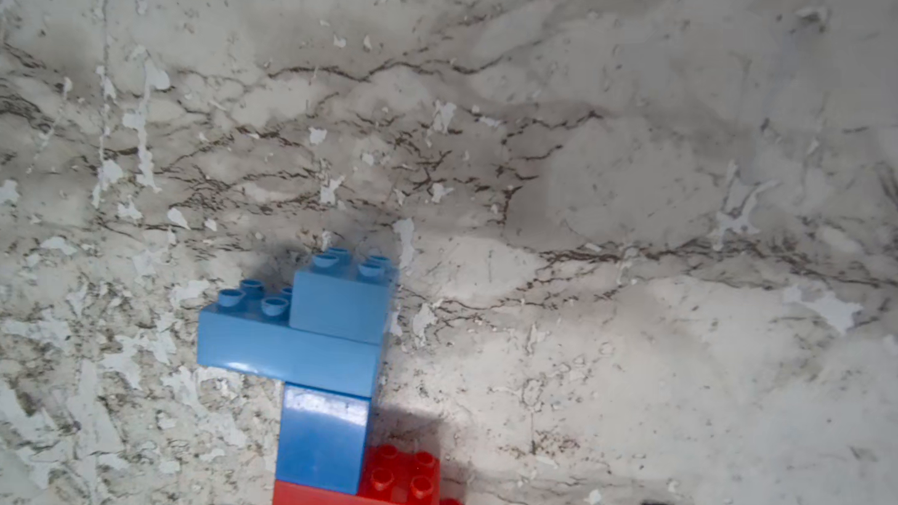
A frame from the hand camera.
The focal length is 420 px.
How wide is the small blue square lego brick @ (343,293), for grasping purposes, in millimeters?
33 millimeters.
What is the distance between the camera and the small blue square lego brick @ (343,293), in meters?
0.138 meters.
